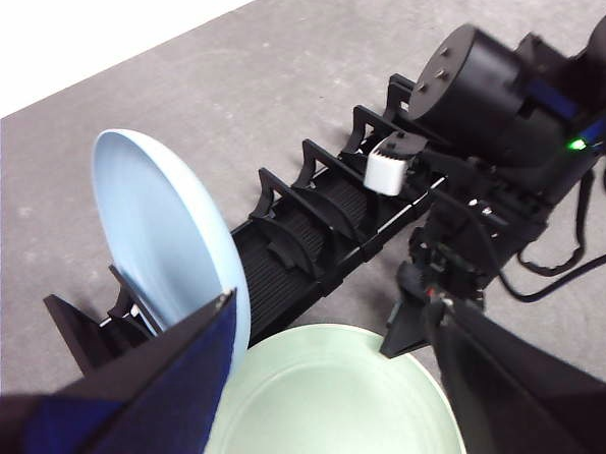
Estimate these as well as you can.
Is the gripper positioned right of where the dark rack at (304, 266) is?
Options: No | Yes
Yes
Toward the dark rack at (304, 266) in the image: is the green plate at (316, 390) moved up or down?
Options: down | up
up
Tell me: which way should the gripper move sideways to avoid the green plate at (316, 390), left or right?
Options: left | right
right
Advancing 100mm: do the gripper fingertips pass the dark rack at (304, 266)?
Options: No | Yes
No
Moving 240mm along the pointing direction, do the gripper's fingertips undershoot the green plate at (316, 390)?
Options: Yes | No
No
